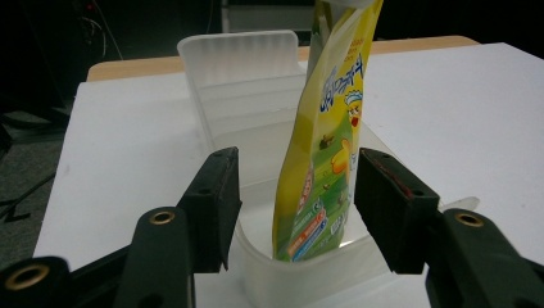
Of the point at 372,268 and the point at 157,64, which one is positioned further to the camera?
the point at 157,64

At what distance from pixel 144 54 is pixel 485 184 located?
69.57 inches

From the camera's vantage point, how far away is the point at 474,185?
0.901ft

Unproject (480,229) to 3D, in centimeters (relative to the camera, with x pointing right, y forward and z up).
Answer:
(4.7, 6.3, -1.7)

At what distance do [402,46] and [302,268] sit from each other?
0.59m

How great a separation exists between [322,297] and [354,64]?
0.15 metres

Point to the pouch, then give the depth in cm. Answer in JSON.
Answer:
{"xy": [327, 146], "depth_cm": 16.5}

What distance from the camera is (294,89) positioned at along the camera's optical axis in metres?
0.28

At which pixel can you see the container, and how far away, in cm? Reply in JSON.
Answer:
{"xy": [245, 66], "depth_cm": 29.1}

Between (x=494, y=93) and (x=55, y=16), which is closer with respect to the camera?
(x=494, y=93)

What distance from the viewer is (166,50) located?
62.38 inches

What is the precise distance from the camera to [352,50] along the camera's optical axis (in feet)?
0.50

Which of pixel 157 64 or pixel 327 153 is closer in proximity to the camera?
pixel 327 153

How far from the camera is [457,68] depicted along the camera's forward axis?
0.48 meters

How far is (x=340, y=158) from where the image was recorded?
6.85 inches

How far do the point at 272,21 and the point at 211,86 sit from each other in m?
1.51

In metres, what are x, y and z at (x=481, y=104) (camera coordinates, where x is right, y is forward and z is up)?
(0.298, 0.392, 0.071)

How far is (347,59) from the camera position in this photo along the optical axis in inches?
6.04

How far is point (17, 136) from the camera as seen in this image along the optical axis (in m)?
1.17
